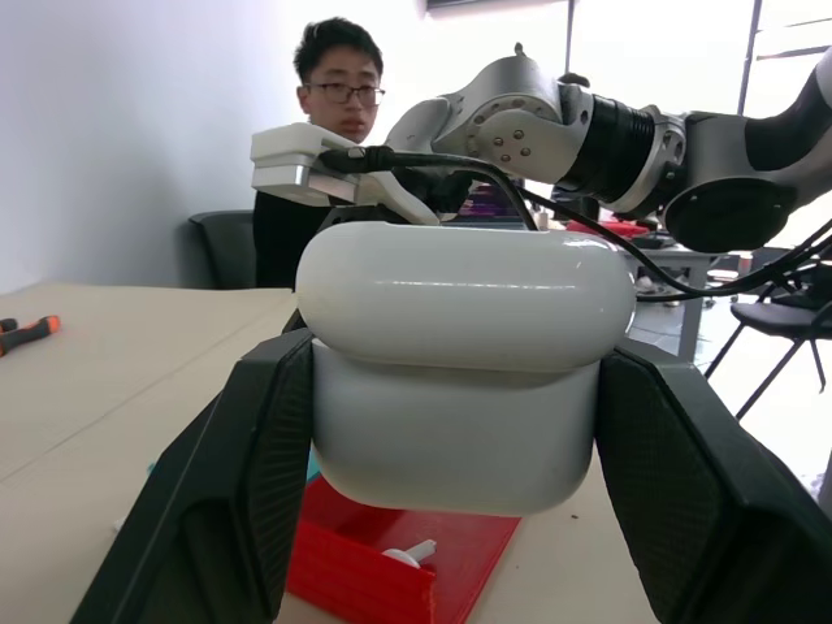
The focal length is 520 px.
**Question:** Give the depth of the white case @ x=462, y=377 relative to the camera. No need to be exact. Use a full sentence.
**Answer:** From where the picture was taken, the white case @ x=462, y=377 is about 9 cm away.

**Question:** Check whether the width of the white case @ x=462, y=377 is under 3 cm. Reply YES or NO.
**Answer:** NO.

